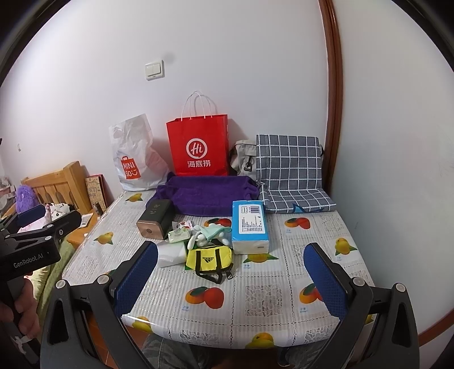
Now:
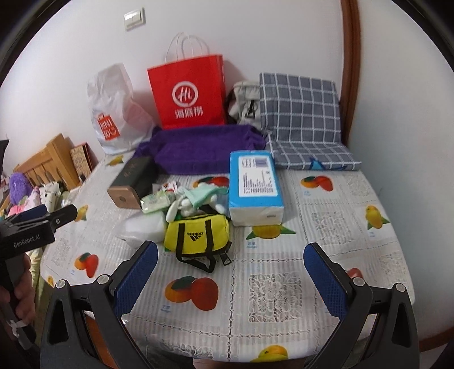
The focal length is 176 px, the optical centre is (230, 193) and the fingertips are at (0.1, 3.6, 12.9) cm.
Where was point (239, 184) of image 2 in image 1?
[239, 225]
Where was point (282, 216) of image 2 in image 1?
[268, 247]
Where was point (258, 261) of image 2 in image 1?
[251, 277]
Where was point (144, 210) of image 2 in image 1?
[170, 240]
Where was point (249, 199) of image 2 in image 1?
[245, 235]
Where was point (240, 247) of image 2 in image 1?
[239, 268]
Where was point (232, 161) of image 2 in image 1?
[234, 208]
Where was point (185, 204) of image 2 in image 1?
[201, 237]
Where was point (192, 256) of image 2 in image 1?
[206, 272]
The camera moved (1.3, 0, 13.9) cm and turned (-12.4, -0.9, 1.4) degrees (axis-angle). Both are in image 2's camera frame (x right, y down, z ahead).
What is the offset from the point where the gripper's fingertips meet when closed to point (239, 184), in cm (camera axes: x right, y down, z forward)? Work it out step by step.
Same point in image 1: (239, 225)
Lens distortion: small
With the camera's turn undone = (239, 225) rotated by (12.4, 0.9, -1.4) degrees = (242, 186)
Shift in x = 242 − 239 = 3 px, too small to triangulate
Estimated depth ≈ 30.3 cm
Right of the camera = (x − centre x) × depth / focal length = (239 − 230) × 30.3 / 176 = 1.5 cm
Down from the camera = (y − centre y) × depth / focal length = (184 − 193) × 30.3 / 176 = -1.5 cm
From the fingertips = (right, down, depth) − fingertips = (1.5, -1.5, 30.3) − (0.1, 3.6, 12.9) = (1.4, -5.1, 17.4) cm
Is that point where the fingertips would close? no
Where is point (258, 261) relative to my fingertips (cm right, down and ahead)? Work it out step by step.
Same point in image 1: (251, 277)
Lens distortion: too large to triangulate
Estimated depth ≈ 25.8 cm
Right of the camera ≈ 4.3 cm
Down from the camera ≈ 10.7 cm
From the fingertips = (right, down, depth) − fingertips = (4.3, 10.7, 25.8) − (0.1, 3.6, 12.9) = (4.2, 7.1, 12.9) cm
Is that point where the fingertips would close? no
